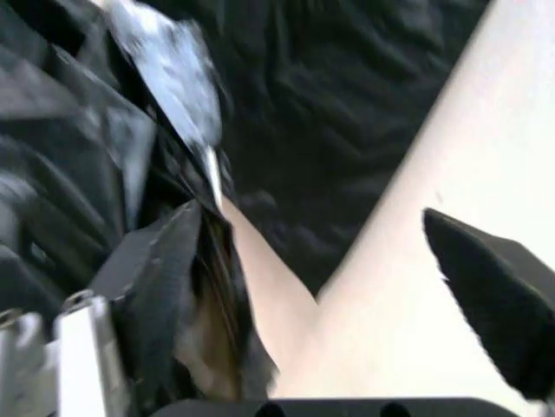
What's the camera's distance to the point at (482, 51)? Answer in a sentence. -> The camera is separated from the point at (482, 51) by 11.6 inches.
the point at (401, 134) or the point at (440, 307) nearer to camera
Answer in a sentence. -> Between the point at (401, 134) and the point at (440, 307), the one more in the foreground is the point at (401, 134).
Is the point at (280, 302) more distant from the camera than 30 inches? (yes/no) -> No
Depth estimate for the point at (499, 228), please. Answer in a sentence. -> The estimated depth of the point at (499, 228) from the camera is 12.1 inches.
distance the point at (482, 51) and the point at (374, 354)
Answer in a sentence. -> The estimated distance from the point at (374, 354) to the point at (482, 51) is 11.4 inches.
